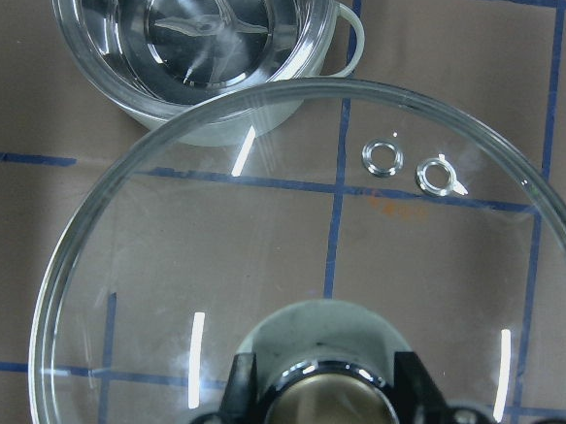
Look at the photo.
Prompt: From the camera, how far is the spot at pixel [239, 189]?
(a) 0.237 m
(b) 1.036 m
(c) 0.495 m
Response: (c) 0.495 m

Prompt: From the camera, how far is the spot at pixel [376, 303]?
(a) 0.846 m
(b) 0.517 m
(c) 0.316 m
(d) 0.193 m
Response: (b) 0.517 m

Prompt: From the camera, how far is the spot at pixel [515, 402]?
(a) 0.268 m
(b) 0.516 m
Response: (b) 0.516 m

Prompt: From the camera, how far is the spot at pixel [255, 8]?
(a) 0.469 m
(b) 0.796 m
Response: (a) 0.469 m

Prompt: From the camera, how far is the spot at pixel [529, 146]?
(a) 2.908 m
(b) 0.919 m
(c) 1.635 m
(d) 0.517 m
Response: (d) 0.517 m

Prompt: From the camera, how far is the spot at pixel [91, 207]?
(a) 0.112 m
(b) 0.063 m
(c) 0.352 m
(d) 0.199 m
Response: (d) 0.199 m

